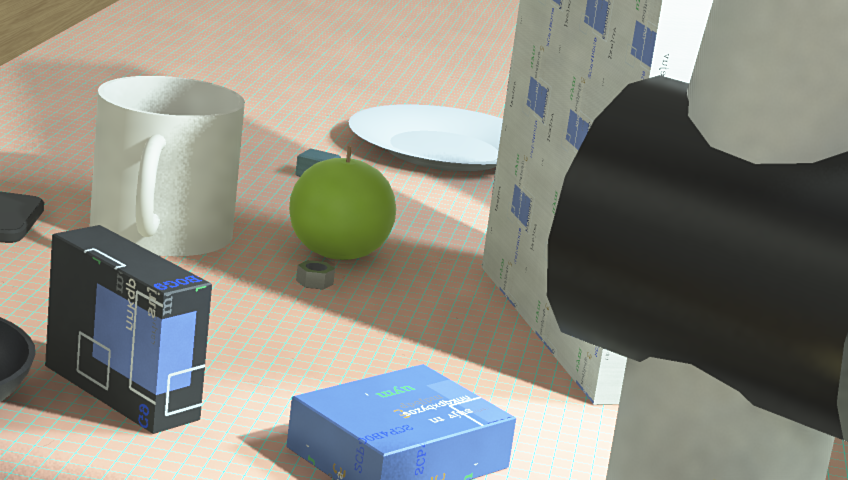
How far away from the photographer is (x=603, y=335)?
2.014 feet

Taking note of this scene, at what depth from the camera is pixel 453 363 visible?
93.9cm

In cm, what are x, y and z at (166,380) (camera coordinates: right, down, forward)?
(-12.0, 6.6, 81.1)

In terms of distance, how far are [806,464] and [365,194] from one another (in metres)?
0.473

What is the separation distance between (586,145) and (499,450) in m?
0.256

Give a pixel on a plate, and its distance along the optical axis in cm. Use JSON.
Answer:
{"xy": [432, 135], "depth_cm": 133.4}

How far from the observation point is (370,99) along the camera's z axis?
142.6cm

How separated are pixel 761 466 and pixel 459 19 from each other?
1197 mm

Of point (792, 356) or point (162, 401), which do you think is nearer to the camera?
point (792, 356)

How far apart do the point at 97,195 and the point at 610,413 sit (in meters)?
0.347

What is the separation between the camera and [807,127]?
56.8cm

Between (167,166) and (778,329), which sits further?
(167,166)

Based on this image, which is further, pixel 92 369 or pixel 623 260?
pixel 92 369

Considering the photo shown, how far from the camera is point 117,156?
102.3 centimetres

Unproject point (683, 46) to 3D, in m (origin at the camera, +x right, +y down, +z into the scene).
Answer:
(0.127, -0.095, 0.849)

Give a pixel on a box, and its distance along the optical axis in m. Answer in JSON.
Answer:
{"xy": [400, 429], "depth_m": 0.792}

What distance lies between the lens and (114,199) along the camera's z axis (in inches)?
40.62

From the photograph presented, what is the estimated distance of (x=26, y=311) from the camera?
0.934 m

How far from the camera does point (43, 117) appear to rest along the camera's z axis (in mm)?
1268
